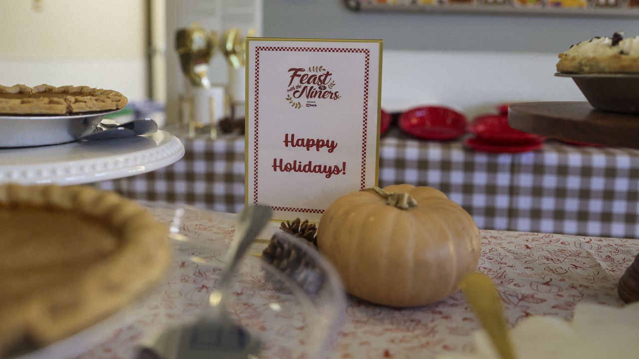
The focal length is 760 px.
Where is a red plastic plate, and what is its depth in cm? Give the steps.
Pixel: (499, 131)
Endpoints: (470, 124), (542, 140)
Apparent size = √((542 − 470)² + (140 − 124)²) = 74 px
Physical size ≈ 21.8 cm
Distance = focal length × physical size ÷ apparent size = 760 × 21.8 ÷ 74 = 223.9 cm
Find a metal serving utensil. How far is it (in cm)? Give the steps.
Pixel: (121, 129)
Endpoints: (77, 138), (157, 124)
Apparent size = √((157 − 77)² + (138 − 124)²) = 81 px
Physical size ≈ 13.2 cm
Distance = focal length × physical size ÷ apparent size = 760 × 13.2 ÷ 81 = 123.9 cm
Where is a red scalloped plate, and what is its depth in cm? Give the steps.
Pixel: (502, 147)
Endpoints: (464, 142), (542, 146)
Apparent size = √((542 − 464)² + (146 − 142)²) = 78 px
Physical size ≈ 22.8 cm
Distance = focal length × physical size ÷ apparent size = 760 × 22.8 ÷ 78 = 222.2 cm
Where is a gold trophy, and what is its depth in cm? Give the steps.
Pixel: (196, 74)
Endpoints: (194, 23), (211, 138)
Apparent size = √((211 − 194)² + (138 − 23)²) = 116 px
Physical size ≈ 37.9 cm
Distance = focal length × physical size ÷ apparent size = 760 × 37.9 ÷ 116 = 248.3 cm
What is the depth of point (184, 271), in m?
1.10
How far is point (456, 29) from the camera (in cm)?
299.5
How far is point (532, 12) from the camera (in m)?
2.91
